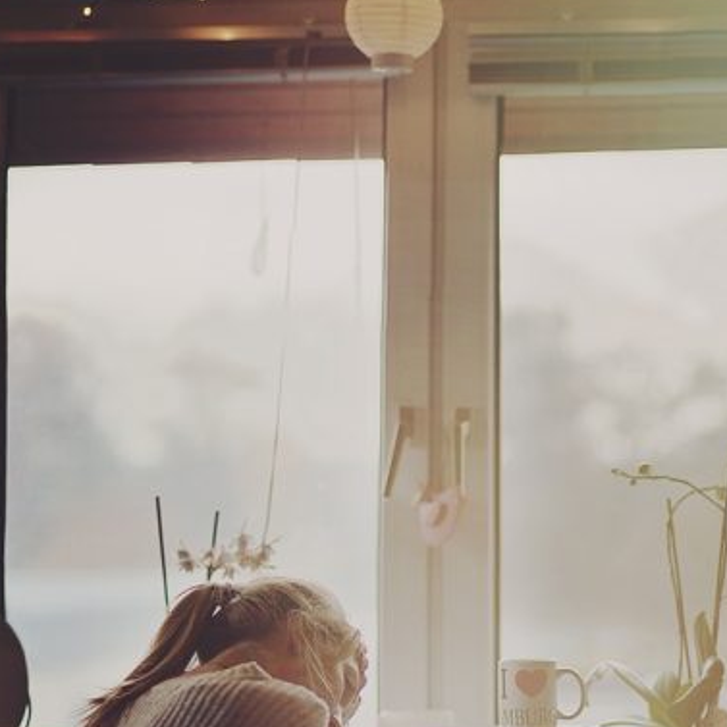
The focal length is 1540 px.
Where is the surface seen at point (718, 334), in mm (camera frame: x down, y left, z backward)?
(-55, -666, -2864)

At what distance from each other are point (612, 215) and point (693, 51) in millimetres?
338

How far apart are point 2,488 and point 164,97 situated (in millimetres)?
837

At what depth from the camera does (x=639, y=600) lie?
287cm

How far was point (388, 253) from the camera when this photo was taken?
9.75 feet

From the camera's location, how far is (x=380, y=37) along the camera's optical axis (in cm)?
266

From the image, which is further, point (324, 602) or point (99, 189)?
point (99, 189)

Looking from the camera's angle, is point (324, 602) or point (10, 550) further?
point (10, 550)

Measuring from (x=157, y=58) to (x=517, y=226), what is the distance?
77 centimetres

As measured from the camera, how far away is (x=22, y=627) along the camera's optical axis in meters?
3.02

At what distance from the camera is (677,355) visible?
9.43ft

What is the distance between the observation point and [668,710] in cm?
255

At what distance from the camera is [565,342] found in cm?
293

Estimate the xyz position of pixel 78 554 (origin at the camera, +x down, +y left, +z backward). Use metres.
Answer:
(0.37, 0.56, -3.02)

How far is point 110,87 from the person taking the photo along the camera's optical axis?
3.11 metres

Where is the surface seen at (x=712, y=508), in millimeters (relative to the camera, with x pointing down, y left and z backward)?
(271, -656, -2853)

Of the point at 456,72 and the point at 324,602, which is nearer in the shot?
the point at 324,602

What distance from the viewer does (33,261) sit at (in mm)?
3093

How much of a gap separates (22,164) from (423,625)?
1.21 metres

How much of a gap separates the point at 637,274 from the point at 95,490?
1.13 meters

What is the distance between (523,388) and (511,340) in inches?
3.8
